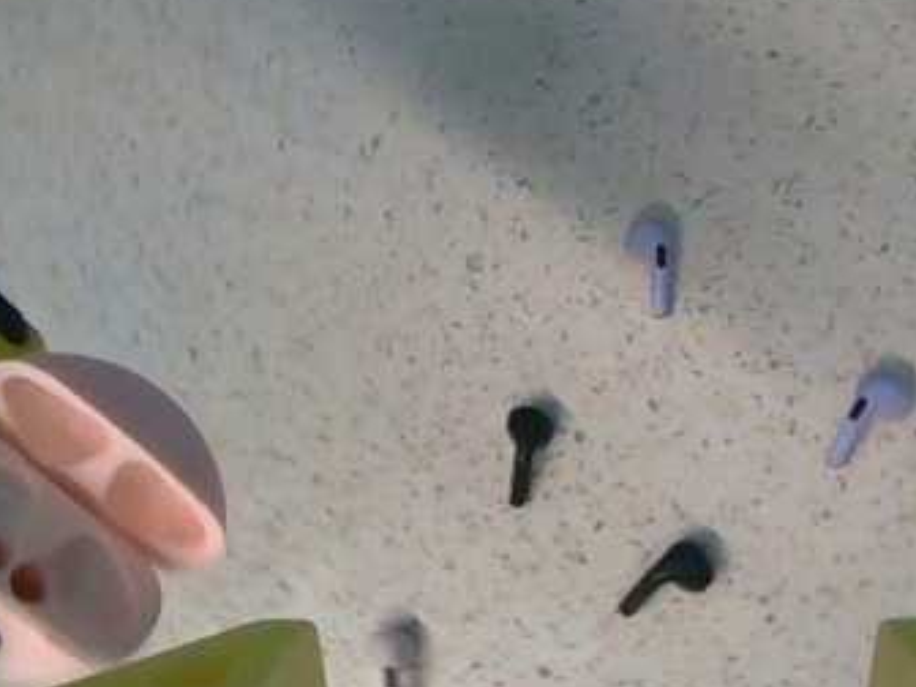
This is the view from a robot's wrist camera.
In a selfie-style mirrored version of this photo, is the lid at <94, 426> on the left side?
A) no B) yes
A) no
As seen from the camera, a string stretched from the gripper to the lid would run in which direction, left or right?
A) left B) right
A) left
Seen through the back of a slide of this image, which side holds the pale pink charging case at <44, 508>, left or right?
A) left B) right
B) right
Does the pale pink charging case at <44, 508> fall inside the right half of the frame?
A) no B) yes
A) no
